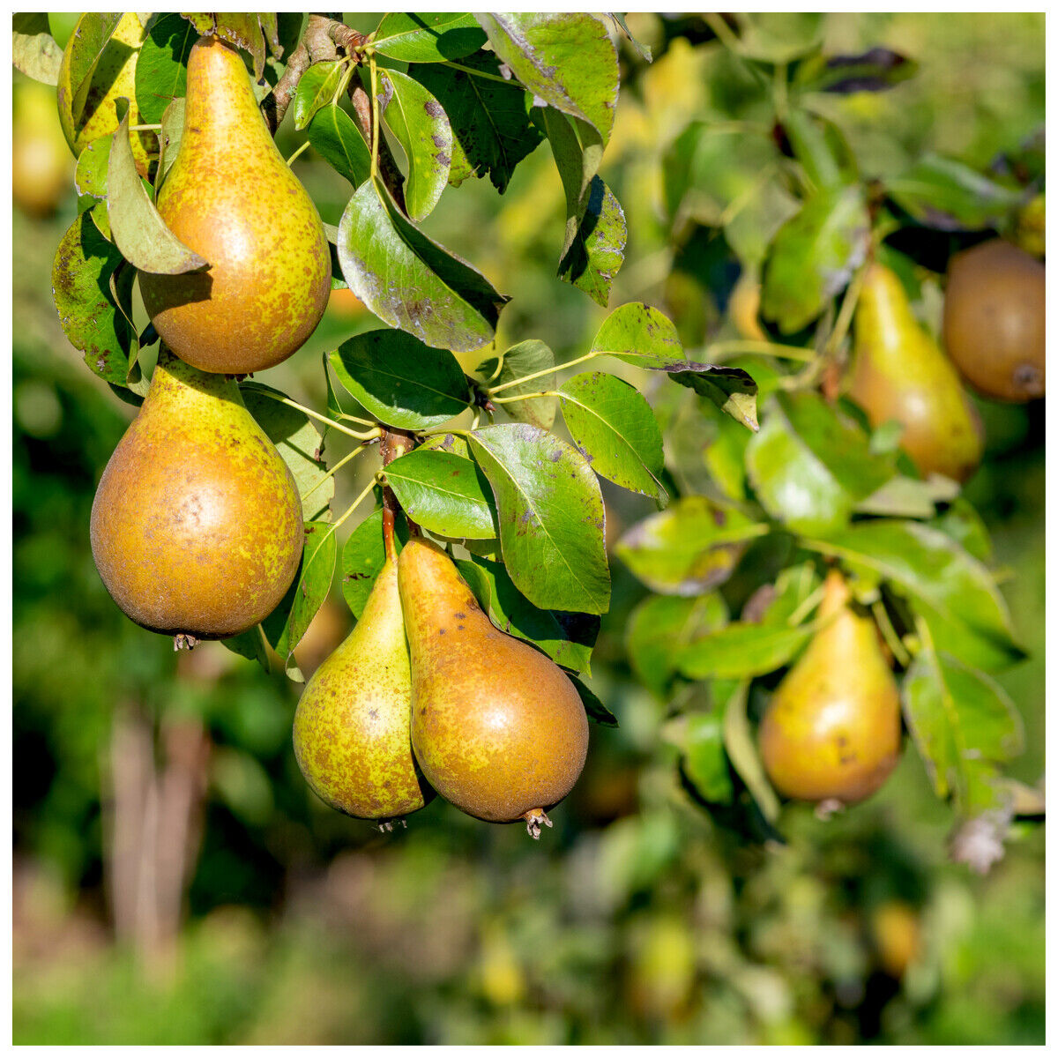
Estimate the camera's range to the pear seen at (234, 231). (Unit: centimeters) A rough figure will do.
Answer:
The depth is 46 centimeters.
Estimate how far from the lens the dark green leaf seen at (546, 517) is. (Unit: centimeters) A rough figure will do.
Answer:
49 centimeters or so.
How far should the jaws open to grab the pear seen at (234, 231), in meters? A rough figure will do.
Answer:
Close to 0.05 meters.
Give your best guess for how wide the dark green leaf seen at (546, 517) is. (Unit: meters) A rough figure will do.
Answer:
About 0.03 meters across.
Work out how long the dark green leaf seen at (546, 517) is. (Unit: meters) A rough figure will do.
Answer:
Somewhere around 0.06 meters.
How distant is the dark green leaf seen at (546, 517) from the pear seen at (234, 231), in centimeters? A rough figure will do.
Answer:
They're about 12 centimeters apart.
